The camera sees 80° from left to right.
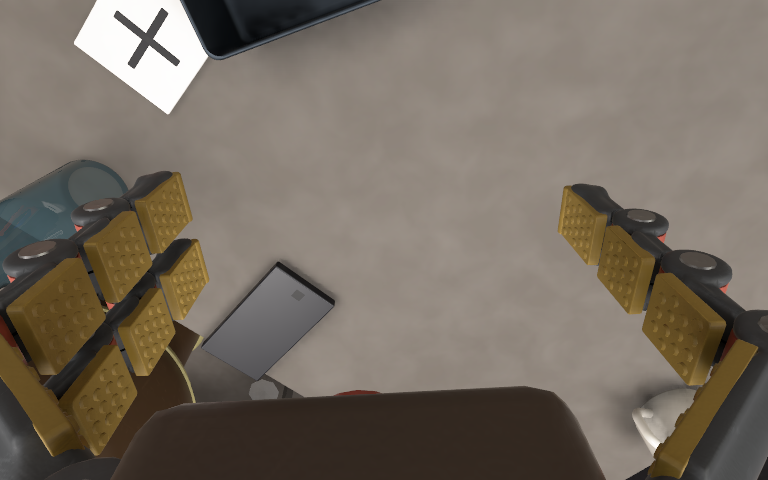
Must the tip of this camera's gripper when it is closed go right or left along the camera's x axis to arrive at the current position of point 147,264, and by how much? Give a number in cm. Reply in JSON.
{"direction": "left", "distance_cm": 6.7}

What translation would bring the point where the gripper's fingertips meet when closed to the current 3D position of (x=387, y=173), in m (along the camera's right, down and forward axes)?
(0.006, -0.057, 0.283)

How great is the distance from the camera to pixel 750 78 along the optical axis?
416mm

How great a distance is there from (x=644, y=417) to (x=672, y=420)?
0.039 metres

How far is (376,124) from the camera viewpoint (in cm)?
42.9

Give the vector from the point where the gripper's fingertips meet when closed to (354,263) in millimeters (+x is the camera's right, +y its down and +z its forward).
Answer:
(-30, 34, 331)

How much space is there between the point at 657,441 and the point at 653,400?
73mm

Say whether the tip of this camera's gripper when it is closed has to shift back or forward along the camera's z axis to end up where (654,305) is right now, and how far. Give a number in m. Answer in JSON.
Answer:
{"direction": "back", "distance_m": 0.055}

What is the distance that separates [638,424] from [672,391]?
7.6 centimetres

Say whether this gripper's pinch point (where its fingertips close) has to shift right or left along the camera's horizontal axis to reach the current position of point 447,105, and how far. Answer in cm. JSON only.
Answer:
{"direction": "right", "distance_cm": 6.0}

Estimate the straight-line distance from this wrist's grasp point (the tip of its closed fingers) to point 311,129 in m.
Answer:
0.286

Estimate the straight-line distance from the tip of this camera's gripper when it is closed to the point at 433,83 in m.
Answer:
0.282

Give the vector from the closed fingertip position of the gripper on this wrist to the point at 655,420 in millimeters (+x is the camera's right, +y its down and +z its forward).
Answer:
(344, 235, 412)

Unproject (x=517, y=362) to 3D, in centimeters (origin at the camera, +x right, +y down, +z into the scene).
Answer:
(16.5, 15.2, 57.2)

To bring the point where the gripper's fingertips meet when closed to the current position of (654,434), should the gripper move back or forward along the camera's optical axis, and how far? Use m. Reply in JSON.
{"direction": "forward", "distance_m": 0.407}

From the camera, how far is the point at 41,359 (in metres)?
0.096

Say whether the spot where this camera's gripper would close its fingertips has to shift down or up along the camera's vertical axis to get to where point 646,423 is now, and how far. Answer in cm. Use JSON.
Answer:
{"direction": "down", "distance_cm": 23.0}

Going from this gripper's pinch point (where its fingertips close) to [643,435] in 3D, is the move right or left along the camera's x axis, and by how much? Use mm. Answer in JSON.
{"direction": "right", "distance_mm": 311}

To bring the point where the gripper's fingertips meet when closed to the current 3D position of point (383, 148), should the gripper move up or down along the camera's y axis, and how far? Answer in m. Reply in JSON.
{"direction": "up", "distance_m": 0.079}

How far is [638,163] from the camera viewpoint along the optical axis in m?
0.452
